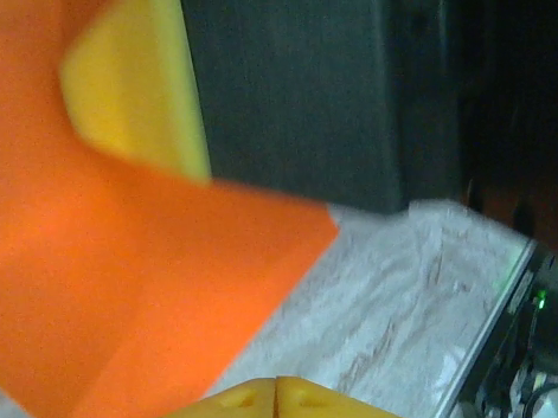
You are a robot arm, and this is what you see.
From the paper at (62, 264) to the surface at (229, 165) it is 5.1 centimeters.
Of the two, the paper at (62, 264) and the surface at (235, 182), the farther is the paper at (62, 264).
The surface at (235, 182) and the surface at (136, 165) are 4.4 centimeters apart.
The depth of the surface at (136, 165) is 11.3 centimeters.
The vector from the surface at (61, 201) to the surface at (345, 250) has a length of 11.0 centimeters.
From the viewpoint of this photo, the surface at (61, 201) is 10.0 centimeters away.
The surface at (507, 285) is at a depth of 32.7 centimeters.
